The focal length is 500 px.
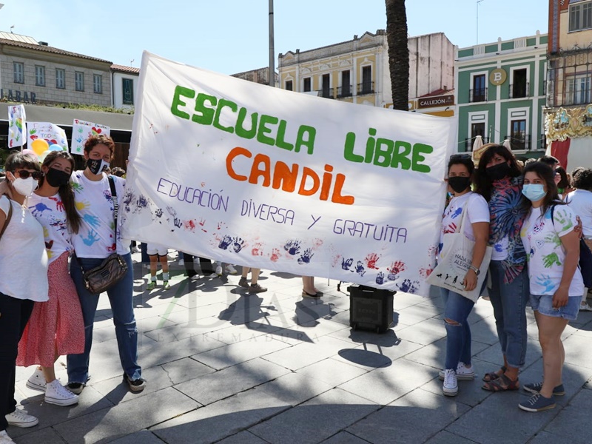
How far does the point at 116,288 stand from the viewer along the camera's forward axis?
356 cm

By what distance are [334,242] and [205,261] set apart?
5349mm

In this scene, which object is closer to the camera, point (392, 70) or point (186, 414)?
point (186, 414)

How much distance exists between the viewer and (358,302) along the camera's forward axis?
516 centimetres

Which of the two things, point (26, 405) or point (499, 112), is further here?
point (499, 112)

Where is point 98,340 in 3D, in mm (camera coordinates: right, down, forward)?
(-1886, 1131, 4743)

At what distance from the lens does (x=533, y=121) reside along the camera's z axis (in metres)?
31.7

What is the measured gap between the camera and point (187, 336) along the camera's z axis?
16.3ft

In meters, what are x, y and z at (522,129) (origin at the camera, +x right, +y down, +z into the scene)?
(14.41, -5.86, 32.21)

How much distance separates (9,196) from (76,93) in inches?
1439

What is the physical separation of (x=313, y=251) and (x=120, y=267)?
1.35 metres

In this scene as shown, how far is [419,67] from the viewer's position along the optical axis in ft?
130

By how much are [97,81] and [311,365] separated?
37588 mm

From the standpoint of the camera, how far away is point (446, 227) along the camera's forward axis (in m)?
3.56

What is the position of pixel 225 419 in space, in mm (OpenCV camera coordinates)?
(-455, 1272, 3218)

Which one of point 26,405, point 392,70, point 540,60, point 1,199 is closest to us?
point 1,199

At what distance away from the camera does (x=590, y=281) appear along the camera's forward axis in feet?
13.3

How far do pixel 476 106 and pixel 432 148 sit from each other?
33.0m

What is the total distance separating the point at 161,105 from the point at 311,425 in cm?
238

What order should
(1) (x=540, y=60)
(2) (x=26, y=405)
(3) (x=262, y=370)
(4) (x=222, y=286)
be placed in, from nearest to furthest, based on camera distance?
(2) (x=26, y=405)
(3) (x=262, y=370)
(4) (x=222, y=286)
(1) (x=540, y=60)

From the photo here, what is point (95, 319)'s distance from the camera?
546 centimetres

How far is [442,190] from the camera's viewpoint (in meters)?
3.58

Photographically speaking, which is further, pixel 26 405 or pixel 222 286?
pixel 222 286
